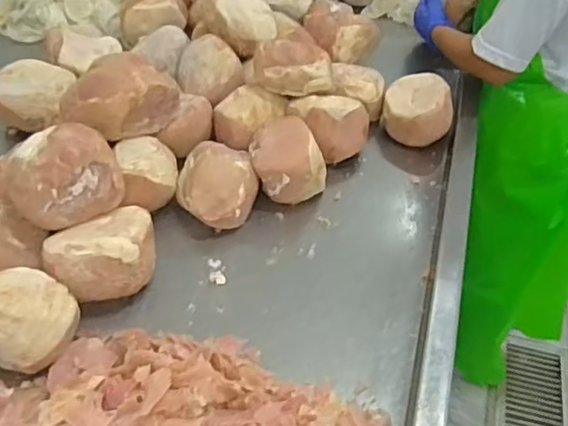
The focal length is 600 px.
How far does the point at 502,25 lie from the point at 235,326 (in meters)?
0.623

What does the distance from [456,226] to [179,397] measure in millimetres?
455

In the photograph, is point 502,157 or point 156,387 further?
point 502,157

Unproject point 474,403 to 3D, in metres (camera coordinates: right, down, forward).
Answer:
(0.512, 0.511, 1.592)

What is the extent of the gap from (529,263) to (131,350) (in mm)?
937

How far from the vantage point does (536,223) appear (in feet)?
4.104

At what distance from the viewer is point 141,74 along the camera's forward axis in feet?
2.895

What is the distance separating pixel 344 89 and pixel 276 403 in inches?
23.01

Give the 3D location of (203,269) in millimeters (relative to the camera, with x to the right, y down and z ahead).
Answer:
(-114, 80, 861)

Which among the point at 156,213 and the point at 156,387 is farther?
the point at 156,213

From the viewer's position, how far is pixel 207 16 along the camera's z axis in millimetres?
1103

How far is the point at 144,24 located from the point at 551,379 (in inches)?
55.92

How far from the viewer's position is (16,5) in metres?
1.223

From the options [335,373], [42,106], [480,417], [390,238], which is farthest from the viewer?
[480,417]

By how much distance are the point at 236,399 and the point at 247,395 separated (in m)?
0.016

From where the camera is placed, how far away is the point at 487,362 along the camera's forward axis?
1.516 m

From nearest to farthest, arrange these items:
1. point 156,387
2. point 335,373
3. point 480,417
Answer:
1. point 156,387
2. point 335,373
3. point 480,417

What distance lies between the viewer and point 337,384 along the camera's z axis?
0.728 metres

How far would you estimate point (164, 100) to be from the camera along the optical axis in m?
0.916

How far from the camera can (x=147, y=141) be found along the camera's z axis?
3.054ft

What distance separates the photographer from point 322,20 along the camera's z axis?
122.2 centimetres

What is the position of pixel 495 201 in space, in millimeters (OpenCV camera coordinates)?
(438, -24, 1224)
